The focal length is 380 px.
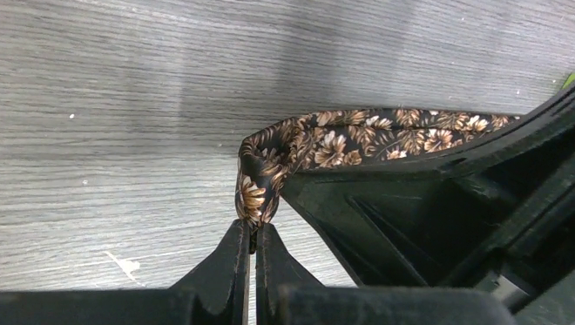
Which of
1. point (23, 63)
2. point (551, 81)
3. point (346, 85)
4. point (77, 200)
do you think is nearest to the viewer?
point (23, 63)

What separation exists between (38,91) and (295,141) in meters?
0.109

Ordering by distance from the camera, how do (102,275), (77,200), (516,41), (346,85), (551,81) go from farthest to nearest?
1. (551,81)
2. (516,41)
3. (346,85)
4. (102,275)
5. (77,200)

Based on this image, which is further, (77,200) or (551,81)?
(551,81)

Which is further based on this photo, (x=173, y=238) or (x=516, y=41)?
(x=516, y=41)

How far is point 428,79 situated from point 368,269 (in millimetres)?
142

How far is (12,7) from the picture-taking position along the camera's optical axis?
4.89 inches

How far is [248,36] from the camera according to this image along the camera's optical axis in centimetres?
17.3

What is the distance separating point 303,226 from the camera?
242 mm

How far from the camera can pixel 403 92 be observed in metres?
0.239

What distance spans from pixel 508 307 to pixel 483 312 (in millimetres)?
96

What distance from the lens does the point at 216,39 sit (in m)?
0.166

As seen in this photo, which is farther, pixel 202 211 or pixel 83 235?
pixel 202 211

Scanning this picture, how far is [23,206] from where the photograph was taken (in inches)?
5.87

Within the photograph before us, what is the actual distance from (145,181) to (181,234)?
0.126 ft

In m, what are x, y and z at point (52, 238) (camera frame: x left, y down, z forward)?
(0.107, 0.034, 0.160)

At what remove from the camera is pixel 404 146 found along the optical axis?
0.238 metres

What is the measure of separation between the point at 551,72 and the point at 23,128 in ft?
1.189

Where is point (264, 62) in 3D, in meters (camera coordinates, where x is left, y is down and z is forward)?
(0.011, -0.048, 0.183)

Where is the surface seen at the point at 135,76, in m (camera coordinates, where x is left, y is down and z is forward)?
(0.064, -0.036, 0.154)

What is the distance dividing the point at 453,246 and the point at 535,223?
30mm

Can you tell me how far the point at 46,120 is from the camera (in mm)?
142

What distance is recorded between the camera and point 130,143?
0.163m
